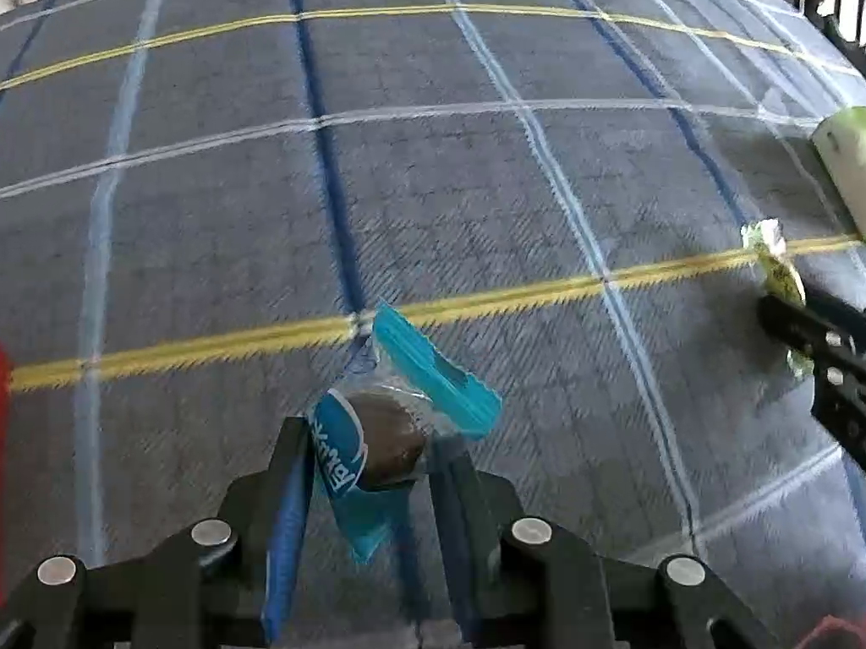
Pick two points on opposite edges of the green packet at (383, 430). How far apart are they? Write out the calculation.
Real span ≈ 4.0 cm
Endpoints: (329, 497), (444, 357)
Span in the image = √((444 - 329)² + (497 - 357)²) = 181 px
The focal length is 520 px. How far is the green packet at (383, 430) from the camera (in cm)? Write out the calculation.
Depth = focal length × real span / span in the image = 520 × 4.0 / 181 = 11.5 cm
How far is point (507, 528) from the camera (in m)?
0.077
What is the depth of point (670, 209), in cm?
22.3
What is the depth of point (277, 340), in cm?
18.2
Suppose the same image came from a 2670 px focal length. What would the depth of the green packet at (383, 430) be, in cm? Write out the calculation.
Depth = focal length × real span / span in the image = 2670 × 4.0 / 181 = 59.0 cm
